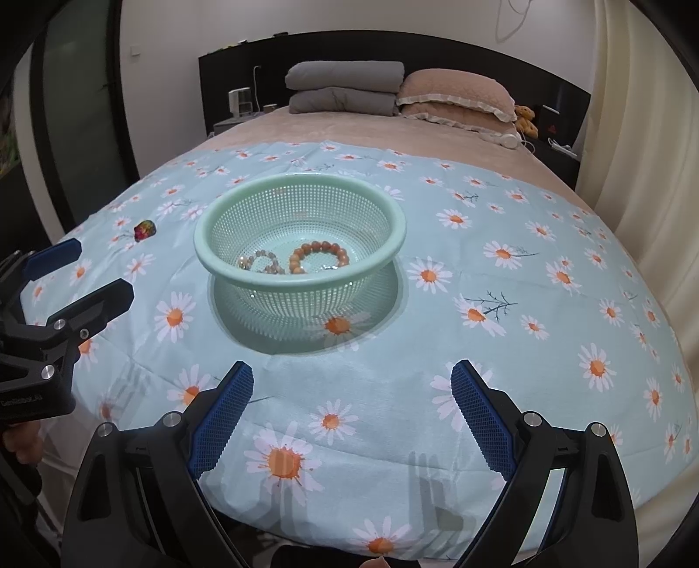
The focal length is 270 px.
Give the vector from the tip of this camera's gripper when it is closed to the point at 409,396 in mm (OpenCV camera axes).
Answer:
(48, 50, 73)

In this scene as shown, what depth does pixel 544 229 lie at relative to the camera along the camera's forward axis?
1.321ft

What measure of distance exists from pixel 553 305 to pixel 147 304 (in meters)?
0.502

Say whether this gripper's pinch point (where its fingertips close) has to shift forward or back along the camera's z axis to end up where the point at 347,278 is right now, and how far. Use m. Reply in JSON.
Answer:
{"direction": "forward", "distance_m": 0.062}

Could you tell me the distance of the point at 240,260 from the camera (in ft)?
0.983

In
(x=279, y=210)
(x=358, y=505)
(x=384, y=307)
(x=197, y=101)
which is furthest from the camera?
(x=197, y=101)

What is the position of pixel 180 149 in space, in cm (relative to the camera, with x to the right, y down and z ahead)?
(-137.5, -114.9, 164.7)

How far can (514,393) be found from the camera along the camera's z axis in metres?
0.198

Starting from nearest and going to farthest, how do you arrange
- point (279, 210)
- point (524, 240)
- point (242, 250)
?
point (242, 250), point (279, 210), point (524, 240)

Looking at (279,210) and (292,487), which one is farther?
(279,210)

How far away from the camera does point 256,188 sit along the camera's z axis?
30.0 cm

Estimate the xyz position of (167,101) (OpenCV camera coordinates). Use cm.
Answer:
(-138.0, -143.4, 129.4)

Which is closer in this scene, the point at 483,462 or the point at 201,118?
the point at 483,462

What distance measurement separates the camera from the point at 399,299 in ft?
0.914

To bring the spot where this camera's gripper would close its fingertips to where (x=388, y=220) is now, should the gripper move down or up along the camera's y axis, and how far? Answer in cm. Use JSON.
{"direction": "up", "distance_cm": 10.8}

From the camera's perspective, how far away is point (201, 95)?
1.597 m

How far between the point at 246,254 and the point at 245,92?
1802mm

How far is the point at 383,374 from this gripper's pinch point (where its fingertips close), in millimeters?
97

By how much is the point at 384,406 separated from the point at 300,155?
59.3cm

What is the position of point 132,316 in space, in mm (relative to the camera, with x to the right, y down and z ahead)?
(-261, 31, 245)

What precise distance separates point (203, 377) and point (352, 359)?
0.139m

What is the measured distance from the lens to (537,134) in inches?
45.86

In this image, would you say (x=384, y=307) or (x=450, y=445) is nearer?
(x=450, y=445)

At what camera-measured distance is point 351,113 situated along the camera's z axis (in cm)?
119.9

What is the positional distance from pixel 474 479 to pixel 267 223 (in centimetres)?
35.9

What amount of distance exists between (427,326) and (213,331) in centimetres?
21.2

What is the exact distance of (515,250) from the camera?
34.6 centimetres
